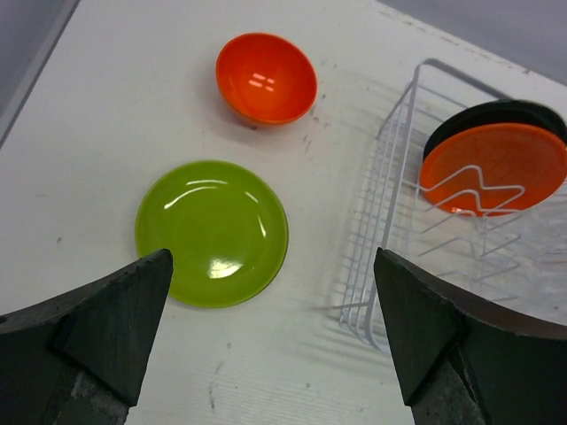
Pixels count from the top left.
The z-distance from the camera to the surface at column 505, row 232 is 18.9 in.
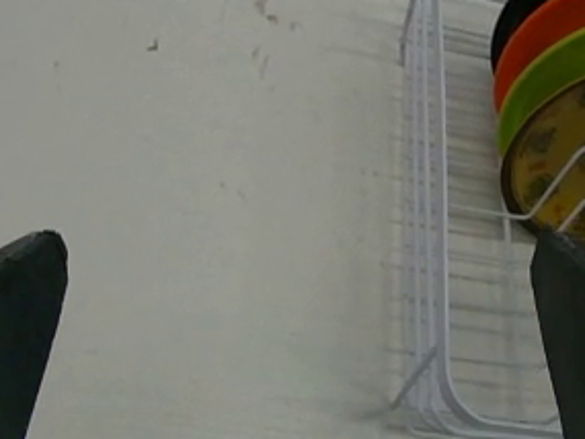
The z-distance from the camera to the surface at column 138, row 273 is 17.0 in.
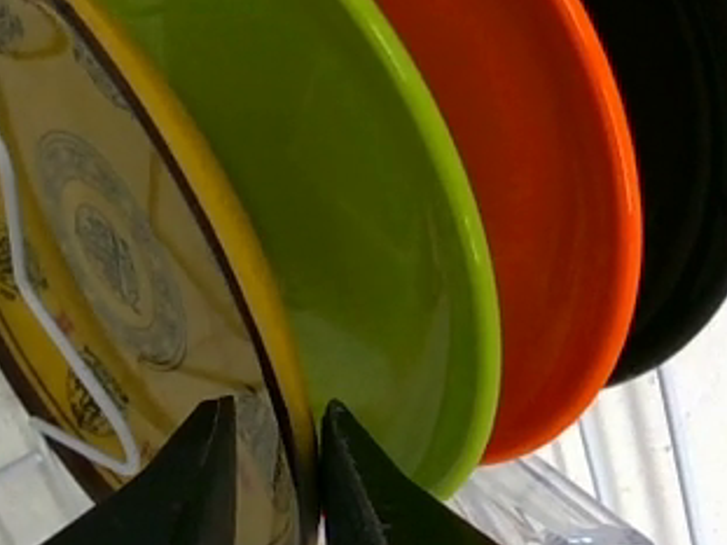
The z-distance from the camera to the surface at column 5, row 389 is 9.8 in.
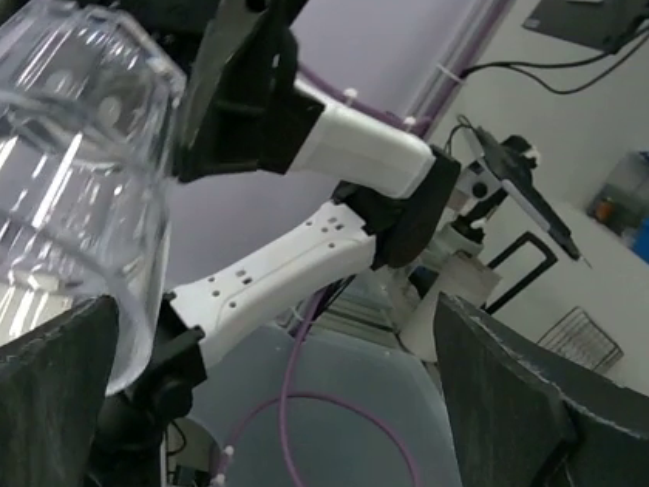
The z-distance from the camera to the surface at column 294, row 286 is 21.3 in.
